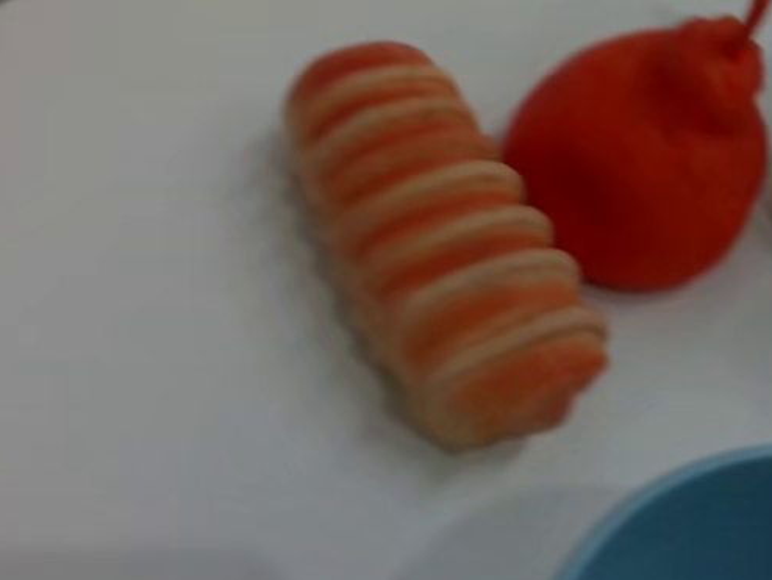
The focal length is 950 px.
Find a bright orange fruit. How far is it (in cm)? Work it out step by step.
Position in the image: (647, 149)
Endpoints: (623, 35), (708, 267)
Span in the image = sqrt((708 - 623)**2 + (267 - 35)**2) = 247 px
Actual span ~ 7.7 cm
Distance from the camera = focal length * actual span / span in the image = 950 * 7.7 / 247 = 29.6 cm
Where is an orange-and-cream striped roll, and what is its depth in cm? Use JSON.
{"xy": [444, 241], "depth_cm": 26.3}
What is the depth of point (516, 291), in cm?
25.5
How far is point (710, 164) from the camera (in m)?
0.276
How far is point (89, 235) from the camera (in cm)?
30.2
